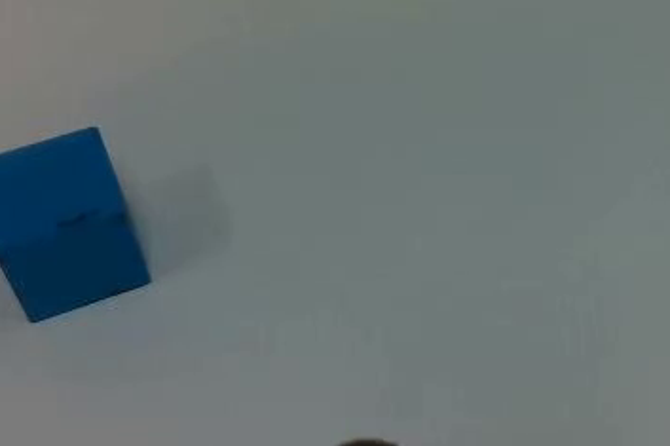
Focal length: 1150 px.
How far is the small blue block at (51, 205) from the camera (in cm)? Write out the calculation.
Actual size ≈ 6.7 cm
Opposite edges: (31, 145), (85, 305)
Size in pixels = √((85 − 31)² + (305 − 145)²) = 169 px
Distance from the camera = focal length × actual size ÷ size in pixels = 1150 × 6.7 ÷ 169 = 45.6 cm
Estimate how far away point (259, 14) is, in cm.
58.9
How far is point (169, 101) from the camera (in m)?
0.549
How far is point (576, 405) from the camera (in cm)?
43.7
